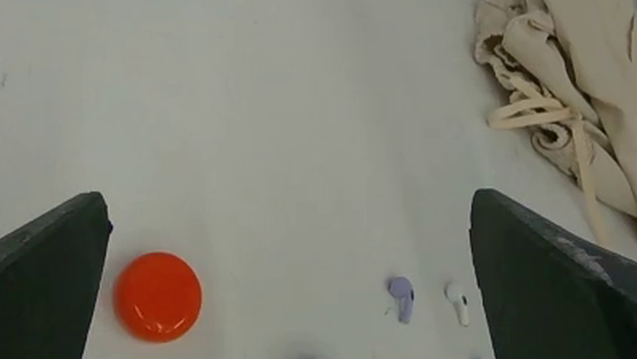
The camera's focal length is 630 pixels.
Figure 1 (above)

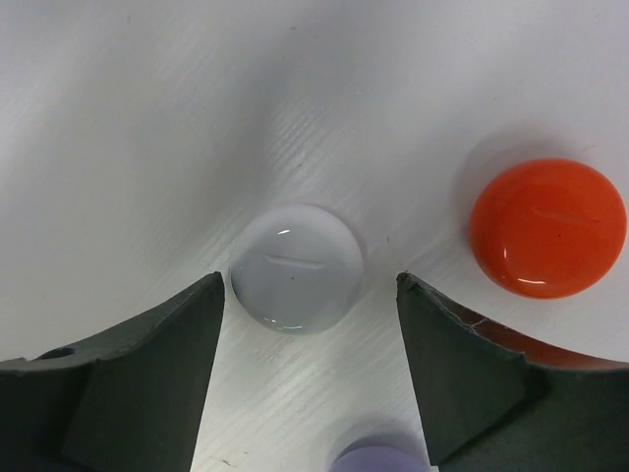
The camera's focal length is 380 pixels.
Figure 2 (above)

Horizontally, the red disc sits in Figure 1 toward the left.
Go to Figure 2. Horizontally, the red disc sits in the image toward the right.
